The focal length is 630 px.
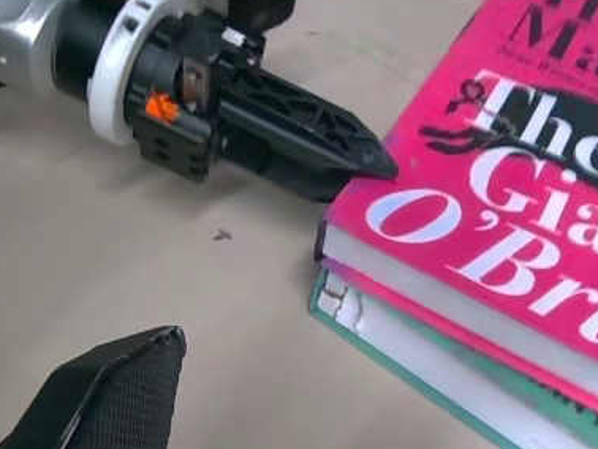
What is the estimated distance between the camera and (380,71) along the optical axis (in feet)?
1.385

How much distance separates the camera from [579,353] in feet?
0.684

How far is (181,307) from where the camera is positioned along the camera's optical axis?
263 millimetres

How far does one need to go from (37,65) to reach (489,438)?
23.1 cm

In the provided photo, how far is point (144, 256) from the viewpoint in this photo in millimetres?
277

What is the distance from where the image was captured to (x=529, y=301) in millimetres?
221

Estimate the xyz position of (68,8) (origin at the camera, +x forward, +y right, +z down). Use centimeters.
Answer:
(25.0, -8.7, -8.2)

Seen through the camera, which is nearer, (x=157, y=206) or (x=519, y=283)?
(x=519, y=283)

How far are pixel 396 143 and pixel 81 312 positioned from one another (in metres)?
0.148

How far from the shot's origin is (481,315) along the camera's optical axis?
0.735 feet

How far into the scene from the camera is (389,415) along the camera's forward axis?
0.247m

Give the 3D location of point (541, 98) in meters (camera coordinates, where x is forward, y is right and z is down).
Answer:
(0.294, 0.115, -0.059)

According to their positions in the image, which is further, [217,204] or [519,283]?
[217,204]

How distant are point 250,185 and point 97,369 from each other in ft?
0.806

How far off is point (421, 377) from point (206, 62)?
153mm

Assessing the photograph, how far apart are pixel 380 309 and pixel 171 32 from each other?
0.446 feet

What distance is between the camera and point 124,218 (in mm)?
289

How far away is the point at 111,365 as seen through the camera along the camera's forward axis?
0.079m

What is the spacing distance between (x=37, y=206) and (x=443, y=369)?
0.191 metres

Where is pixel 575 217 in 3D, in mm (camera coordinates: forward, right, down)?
(250, 113, -3)
